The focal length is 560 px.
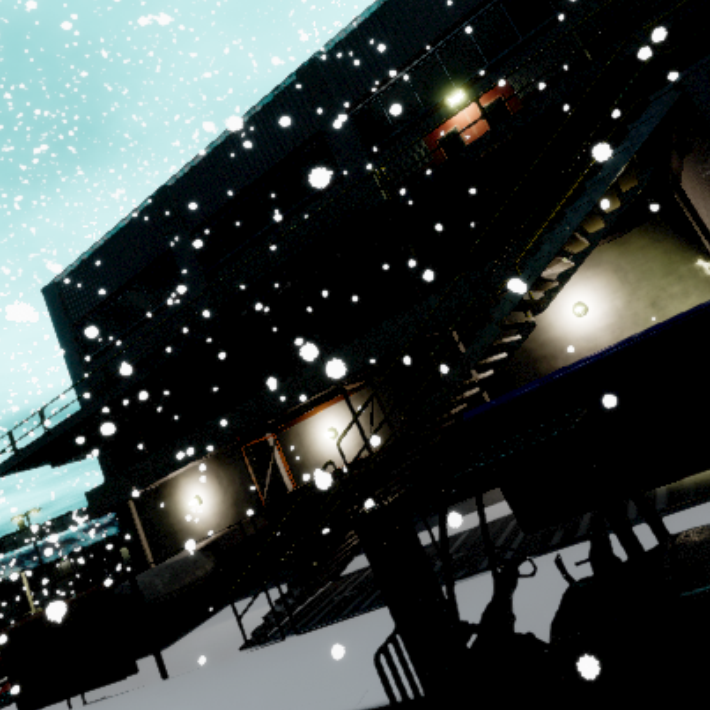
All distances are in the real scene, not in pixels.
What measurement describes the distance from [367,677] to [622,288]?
11.9m

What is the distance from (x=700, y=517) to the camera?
6.58 metres

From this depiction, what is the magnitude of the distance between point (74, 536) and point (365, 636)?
72.9 meters

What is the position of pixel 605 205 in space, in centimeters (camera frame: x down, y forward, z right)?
(-185, 657, 306)

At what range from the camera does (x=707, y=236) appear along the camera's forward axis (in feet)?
44.3

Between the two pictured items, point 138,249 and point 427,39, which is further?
point 138,249

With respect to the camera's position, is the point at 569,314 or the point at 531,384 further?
the point at 569,314

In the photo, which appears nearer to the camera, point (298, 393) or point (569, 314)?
point (569, 314)

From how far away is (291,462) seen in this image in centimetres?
2066

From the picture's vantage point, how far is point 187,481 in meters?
23.2

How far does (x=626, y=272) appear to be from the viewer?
48.2 feet

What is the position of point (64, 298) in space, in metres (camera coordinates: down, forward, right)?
(-2.75, 26.16, -13.14)

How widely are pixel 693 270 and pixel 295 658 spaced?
1267cm

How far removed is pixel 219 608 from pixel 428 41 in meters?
18.7

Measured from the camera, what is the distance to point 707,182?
10272 millimetres

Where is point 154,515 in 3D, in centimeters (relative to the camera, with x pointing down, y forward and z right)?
(636, 2429, -814)

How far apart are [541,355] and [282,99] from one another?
41.5ft

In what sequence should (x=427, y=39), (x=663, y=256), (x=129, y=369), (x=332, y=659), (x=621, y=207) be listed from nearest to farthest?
(x=129, y=369), (x=332, y=659), (x=621, y=207), (x=663, y=256), (x=427, y=39)

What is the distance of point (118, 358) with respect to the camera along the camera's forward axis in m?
24.7

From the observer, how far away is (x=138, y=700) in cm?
1127

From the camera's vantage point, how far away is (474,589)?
8.05 metres

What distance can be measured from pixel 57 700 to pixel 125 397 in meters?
10.6

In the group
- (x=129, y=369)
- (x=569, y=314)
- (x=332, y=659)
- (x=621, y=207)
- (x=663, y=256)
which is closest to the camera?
(x=129, y=369)
